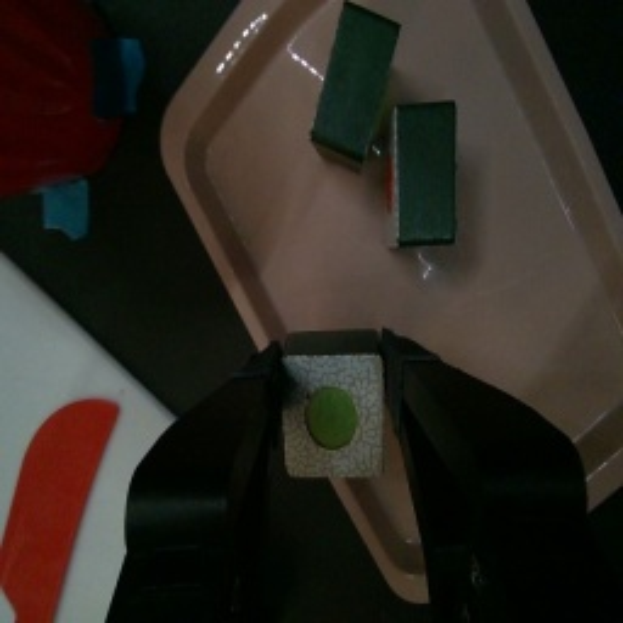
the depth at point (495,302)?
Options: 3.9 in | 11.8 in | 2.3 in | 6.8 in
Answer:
6.8 in
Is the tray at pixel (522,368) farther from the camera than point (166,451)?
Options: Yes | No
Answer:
Yes
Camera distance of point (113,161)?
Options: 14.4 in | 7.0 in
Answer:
7.0 in
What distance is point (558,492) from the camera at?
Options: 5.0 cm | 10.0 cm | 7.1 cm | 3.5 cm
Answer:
7.1 cm
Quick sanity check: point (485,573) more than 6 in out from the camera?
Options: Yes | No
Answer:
No
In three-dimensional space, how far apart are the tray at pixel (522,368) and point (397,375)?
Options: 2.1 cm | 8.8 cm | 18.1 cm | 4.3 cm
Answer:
8.8 cm
